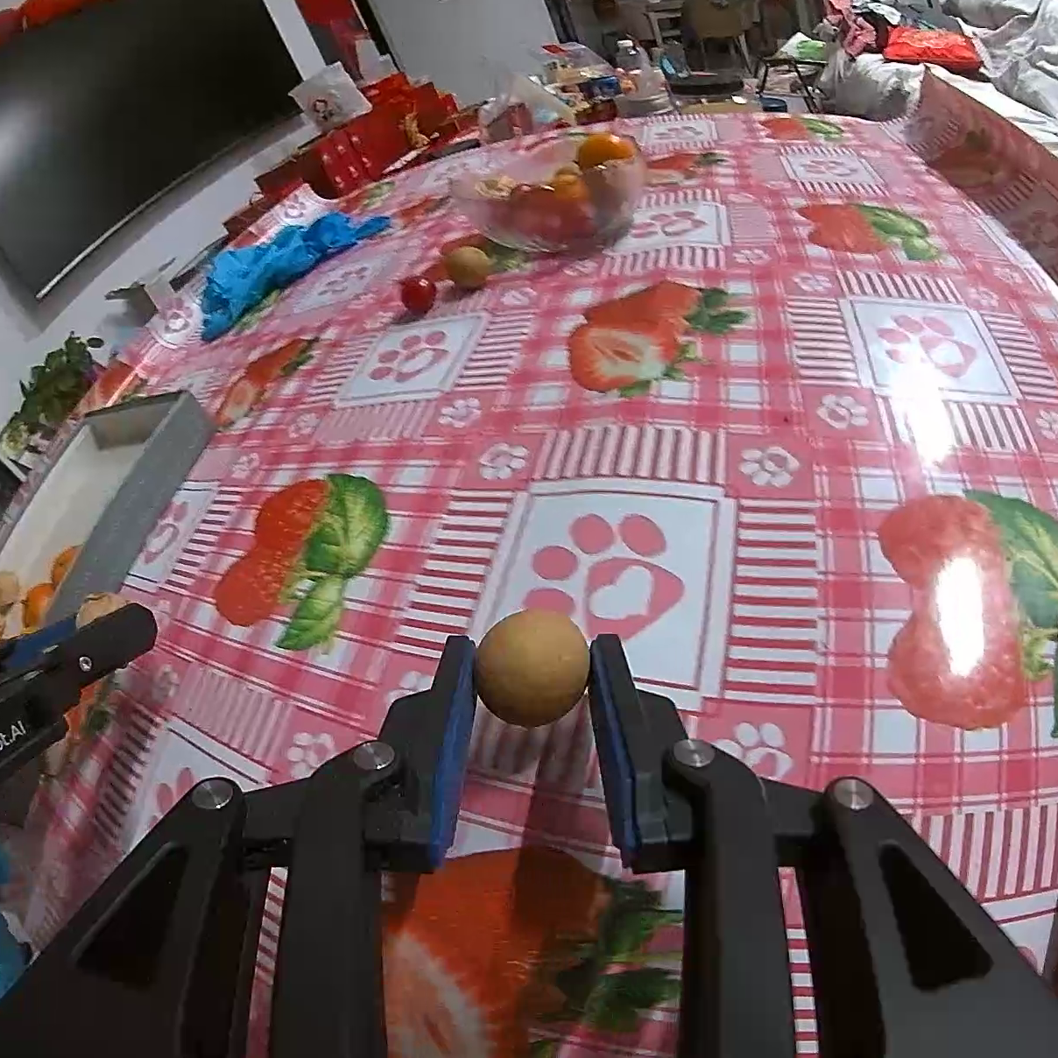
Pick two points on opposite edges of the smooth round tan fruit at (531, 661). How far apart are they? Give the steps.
Physical size: about 2.6 cm
Edge pixels: (527, 726), (536, 610)
Apparent size = sqrt((536 - 527)^2 + (726 - 610)^2) = 116 px
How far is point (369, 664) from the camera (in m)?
0.17
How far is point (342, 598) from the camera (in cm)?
18.6
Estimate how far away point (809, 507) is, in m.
0.15
